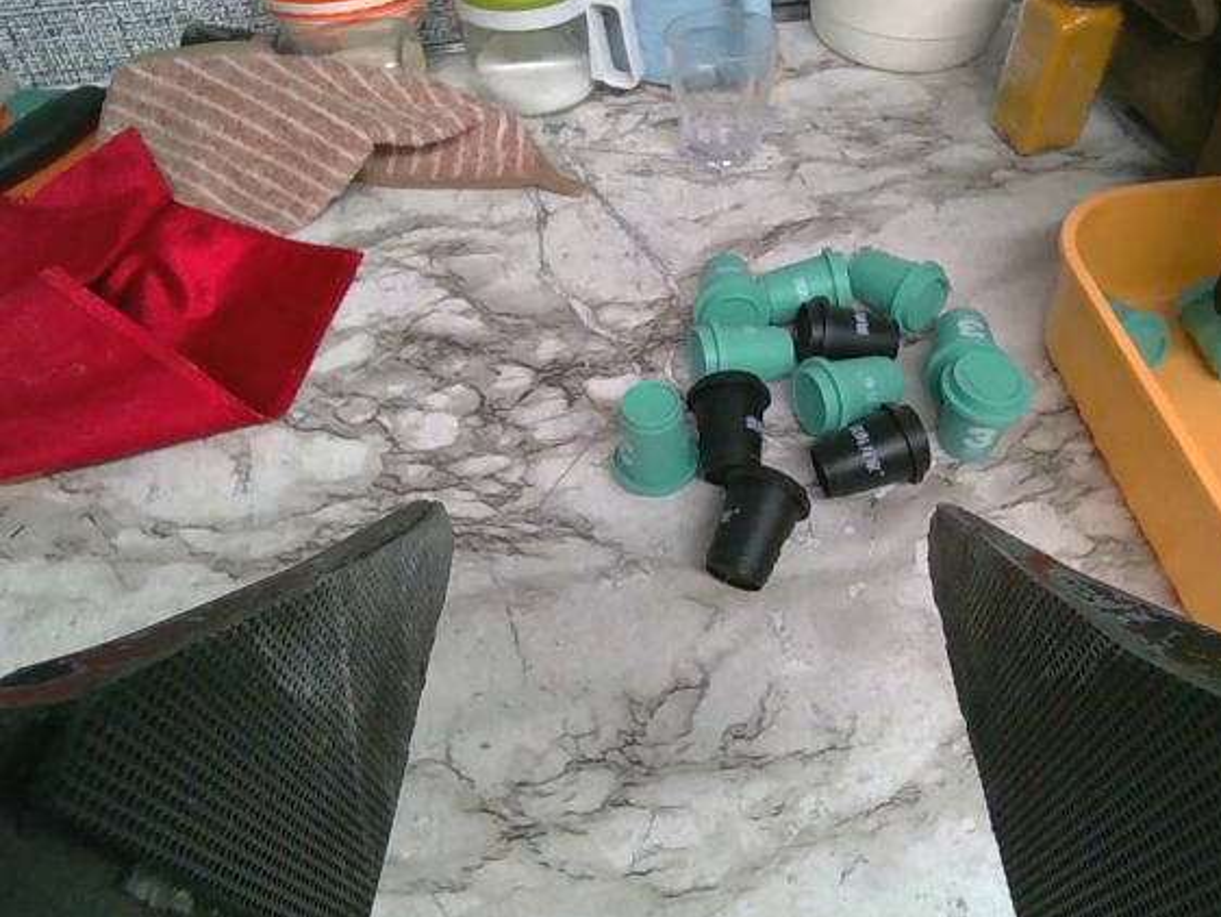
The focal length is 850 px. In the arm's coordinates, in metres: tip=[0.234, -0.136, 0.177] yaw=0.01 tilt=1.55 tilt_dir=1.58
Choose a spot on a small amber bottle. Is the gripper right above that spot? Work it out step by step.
Small amber bottle: at (1070, 18)
Going straight down, the gripper lands at: (677, 796)
Offset right in the picture ≈ 0.206 m
Offset up in the picture ≈ 0.365 m
Picture right, in the arm's axes = (cos(yaw), sin(yaw)) = (cos(0.01), sin(0.01)) = (1.000, 0.010)
Picture up, in the arm's axes = (-sin(yaw), cos(yaw)) = (-0.010, 1.000)
Move = offset right × picture right + offset up × picture up = 0.206 × (1.000, 0.010) + 0.365 × (-0.010, 1.000) = (0.202, 0.367) m
Goal = tip + move = (0.234, -0.136) + (0.202, 0.367) = (0.436, 0.231) m
Distance to move = √(0.202² + 0.367²) = 0.419 m
Lined up (within 0.02 m)? 0.419 ≥ 0.02, so no
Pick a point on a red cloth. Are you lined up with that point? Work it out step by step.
Red cloth: at (103, 305)
Going straight down, the gripper lands at: (677, 796)
Offset right in the picture ≈ -0.247 m
Offset up in the picture ≈ 0.184 m
Picture right, in the arm's axes = (cos(yaw), sin(yaw)) = (cos(0.01), sin(0.01)) = (1.000, 0.010)
Picture up, in the arm's axes = (-sin(yaw), cos(yaw)) = (-0.010, 1.000)
Move = offset right × picture right + offset up × picture up = -0.247 × (1.000, 0.010) + 0.184 × (-0.010, 1.000) = (-0.249, 0.182) m
Goal = tip + move = (0.234, -0.136) + (-0.249, 0.182) = (-0.015, 0.046) m
Distance to move = √((-0.249)² + 0.182²) = 0.308 m
Lined up (within 0.02 m)? 0.308 ≥ 0.02, so no
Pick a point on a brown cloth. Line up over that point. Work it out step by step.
Brown cloth: at (257, 133)
Going straight down, the gripper lands at: (677, 796)
Offset right in the picture ≈ -0.233 m
Offset up in the picture ≈ 0.331 m
Picture right, in the arm's axes = (cos(yaw), sin(yaw)) = (cos(0.01), sin(0.01)) = (1.000, 0.010)
Picture up, in the arm's axes = (-sin(yaw), cos(yaw)) = (-0.010, 1.000)
Move = offset right × picture right + offset up × picture up = -0.233 × (1.000, 0.010) + 0.331 × (-0.010, 1.000) = (-0.236, 0.329) m
Goal = tip + move = (0.234, -0.136) + (-0.236, 0.329) = (-0.002, 0.193) m
Distance to move = √((-0.236)² + 0.329²) = 0.405 m
Lined up to begin with (within 0.02 m)? 0.405 ≥ 0.02, so no
